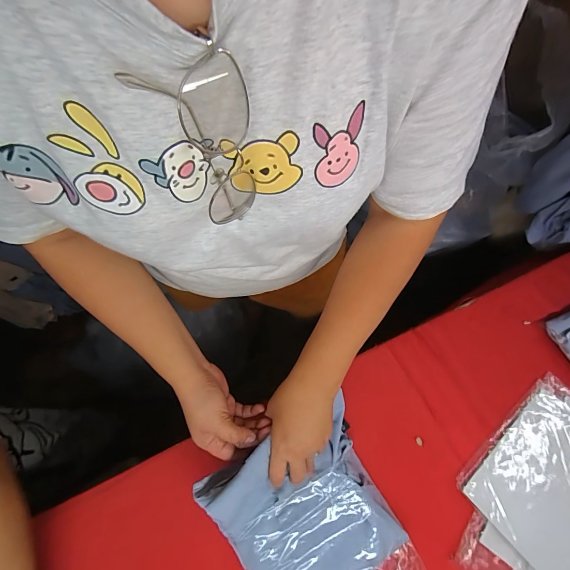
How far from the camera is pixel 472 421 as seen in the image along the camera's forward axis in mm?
494

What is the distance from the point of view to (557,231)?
0.669 m

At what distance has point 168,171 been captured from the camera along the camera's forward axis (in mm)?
224

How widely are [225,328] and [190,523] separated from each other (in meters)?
0.737

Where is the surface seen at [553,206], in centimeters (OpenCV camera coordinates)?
(57.4, -16.7, 67.1)

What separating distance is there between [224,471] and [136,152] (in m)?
0.381

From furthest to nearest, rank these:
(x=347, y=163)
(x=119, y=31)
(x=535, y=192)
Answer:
(x=535, y=192)
(x=347, y=163)
(x=119, y=31)

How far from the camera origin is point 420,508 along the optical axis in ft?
1.474

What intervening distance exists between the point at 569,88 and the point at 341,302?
0.761 metres

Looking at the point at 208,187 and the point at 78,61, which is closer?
the point at 78,61

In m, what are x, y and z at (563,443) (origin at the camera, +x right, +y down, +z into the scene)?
(0.429, 0.244, 0.484)

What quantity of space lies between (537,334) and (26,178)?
2.375ft

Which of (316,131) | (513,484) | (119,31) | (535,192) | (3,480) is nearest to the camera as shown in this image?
(119,31)

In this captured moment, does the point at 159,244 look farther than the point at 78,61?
Yes

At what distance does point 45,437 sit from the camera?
65.1cm

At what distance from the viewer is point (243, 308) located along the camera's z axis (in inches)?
50.98

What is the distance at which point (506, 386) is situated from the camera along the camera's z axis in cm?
51.2

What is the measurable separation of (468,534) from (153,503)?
0.448m

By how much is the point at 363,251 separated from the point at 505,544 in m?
0.456

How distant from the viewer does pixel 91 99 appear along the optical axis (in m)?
0.183

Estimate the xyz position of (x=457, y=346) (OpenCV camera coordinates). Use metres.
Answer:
(0.289, 0.103, 0.525)

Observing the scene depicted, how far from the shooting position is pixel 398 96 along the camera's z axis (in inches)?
8.55

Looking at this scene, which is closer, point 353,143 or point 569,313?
point 353,143
